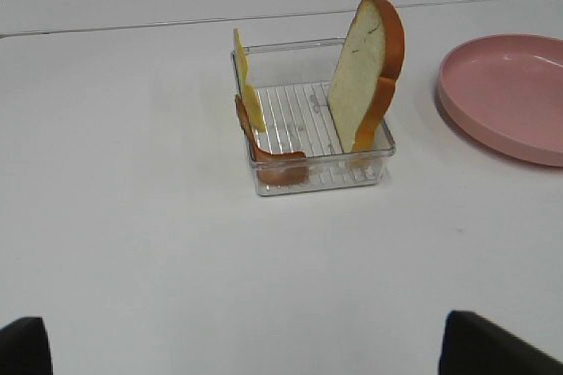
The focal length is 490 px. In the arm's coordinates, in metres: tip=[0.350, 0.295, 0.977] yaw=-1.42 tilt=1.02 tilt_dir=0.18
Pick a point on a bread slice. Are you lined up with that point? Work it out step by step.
Bread slice: at (370, 62)
Going straight down, the gripper lands: below the picture
Error right in the picture: about 0.109 m
Error up in the picture: about 0.336 m
Picture right, in the arm's axes = (cos(yaw), sin(yaw)) = (cos(-1.42), sin(-1.42)) = (0.150, -0.989)
Picture up, in the arm's axes = (-sin(yaw), cos(yaw)) = (0.989, 0.150)
Move = error right * picture right + error up * picture up = 0.109 * (0.150, -0.989) + 0.336 * (0.989, 0.150) = (0.349, -0.057) m
New position = tip + move = (0.350, 0.295) + (0.349, -0.057) = (0.699, 0.238) m
Distance to move = sqrt(0.349^2 + (-0.057)^2) = 0.354 m
Lined up (within 0.02 m)? 0.354 >= 0.02, so no
